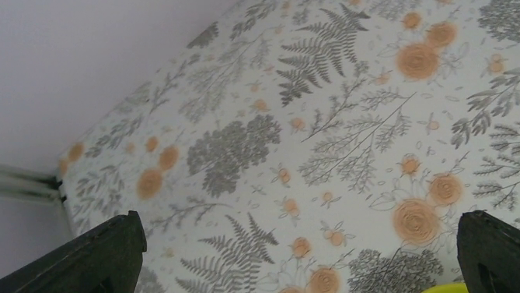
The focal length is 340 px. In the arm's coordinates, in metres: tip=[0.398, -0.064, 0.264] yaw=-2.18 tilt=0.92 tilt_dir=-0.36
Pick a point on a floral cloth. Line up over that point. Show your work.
Floral cloth: at (392, 98)
Spot straight below the gripper: (386, 256)
Gap right in the image: about 0.026 m
Gap up in the image: about 0.158 m
Image right, in the arm's axes = (cos(yaw), sin(yaw)) = (cos(-2.18), sin(-2.18)) = (-0.572, -0.820)
Image up, in the arm's axes = (-sin(yaw), cos(yaw)) = (0.820, -0.572)
Move = gap right * image right + gap up * image up = 0.026 * (-0.572, -0.820) + 0.158 * (0.820, -0.572) = (0.115, -0.112) m
New position = tip + move = (0.398, -0.064) + (0.115, -0.112) = (0.513, -0.176) m
Distance to move = sqrt(0.115^2 + (-0.112)^2) = 0.161 m
Lined up before moving (within 0.02 m)? 0.161 >= 0.02, so no
